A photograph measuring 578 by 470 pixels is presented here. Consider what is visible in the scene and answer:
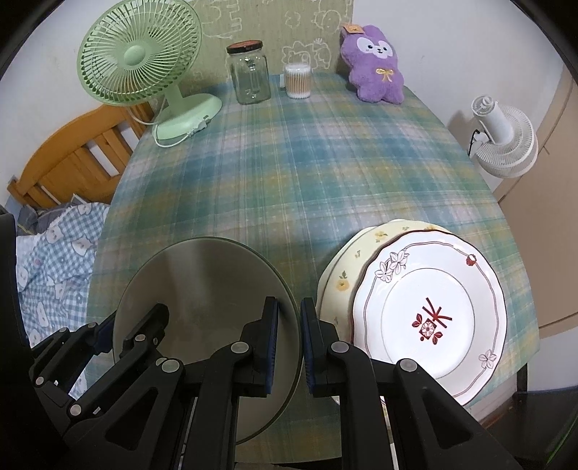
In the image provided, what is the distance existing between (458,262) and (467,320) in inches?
2.50

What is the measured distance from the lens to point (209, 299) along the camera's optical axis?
15.0 centimetres

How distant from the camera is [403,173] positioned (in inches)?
11.58

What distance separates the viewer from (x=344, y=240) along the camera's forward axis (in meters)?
0.251

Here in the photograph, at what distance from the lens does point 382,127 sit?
34.7cm

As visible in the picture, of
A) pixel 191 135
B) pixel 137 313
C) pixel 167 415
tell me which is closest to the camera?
pixel 167 415

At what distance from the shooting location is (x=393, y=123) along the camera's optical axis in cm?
35.3

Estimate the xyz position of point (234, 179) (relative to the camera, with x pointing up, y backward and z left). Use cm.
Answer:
(9.8, -30.4, 7.5)

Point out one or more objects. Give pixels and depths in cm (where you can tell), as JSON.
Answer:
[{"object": "red motif", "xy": [430, 318], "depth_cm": 17.9}, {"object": "bowl", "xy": [202, 289], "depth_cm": 14.7}, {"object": "pale yellow flowered plate", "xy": [347, 268], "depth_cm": 19.3}, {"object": "white fan", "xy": [502, 137]}]

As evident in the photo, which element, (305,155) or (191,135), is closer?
(305,155)

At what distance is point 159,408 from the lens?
0.044 metres

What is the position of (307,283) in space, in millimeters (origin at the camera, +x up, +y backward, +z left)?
(-38, -232, -21)

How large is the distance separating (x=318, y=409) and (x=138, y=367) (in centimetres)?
17.3

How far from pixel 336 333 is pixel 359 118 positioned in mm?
413

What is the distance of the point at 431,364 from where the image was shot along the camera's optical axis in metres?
0.158

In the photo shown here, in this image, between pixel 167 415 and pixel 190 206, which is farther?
pixel 190 206

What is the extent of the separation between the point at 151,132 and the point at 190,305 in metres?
0.471

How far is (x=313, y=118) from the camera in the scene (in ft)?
1.189
